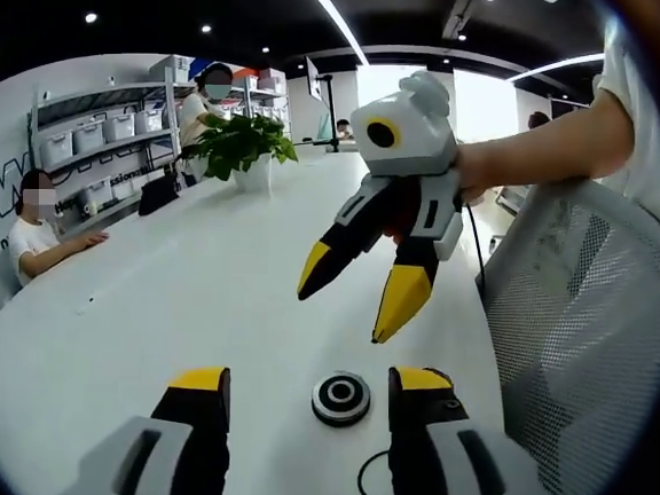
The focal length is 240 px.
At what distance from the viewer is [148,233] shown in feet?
1.79

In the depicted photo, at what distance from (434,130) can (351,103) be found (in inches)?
232.83

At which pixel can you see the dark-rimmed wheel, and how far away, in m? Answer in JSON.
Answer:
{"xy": [340, 398], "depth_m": 0.147}

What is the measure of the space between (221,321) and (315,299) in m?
0.11

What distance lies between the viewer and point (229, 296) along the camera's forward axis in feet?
0.95

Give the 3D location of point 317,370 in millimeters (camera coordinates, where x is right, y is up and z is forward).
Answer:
(-10, -106, 190)

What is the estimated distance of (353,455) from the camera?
0.12 meters

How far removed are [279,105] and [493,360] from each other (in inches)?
202.65

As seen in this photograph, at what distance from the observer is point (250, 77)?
3.02 m

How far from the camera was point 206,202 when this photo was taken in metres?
0.76

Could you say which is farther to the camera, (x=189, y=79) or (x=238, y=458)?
(x=189, y=79)

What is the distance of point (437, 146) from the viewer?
0.15 metres

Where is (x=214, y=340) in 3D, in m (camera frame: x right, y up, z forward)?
(-0.120, -0.097, 0.219)

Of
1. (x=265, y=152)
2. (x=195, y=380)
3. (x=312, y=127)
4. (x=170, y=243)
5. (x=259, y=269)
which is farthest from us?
(x=312, y=127)

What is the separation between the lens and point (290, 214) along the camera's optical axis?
553 millimetres

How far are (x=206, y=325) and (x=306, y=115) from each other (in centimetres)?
602.0

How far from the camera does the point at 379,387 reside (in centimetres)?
17.1

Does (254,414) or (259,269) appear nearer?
(254,414)
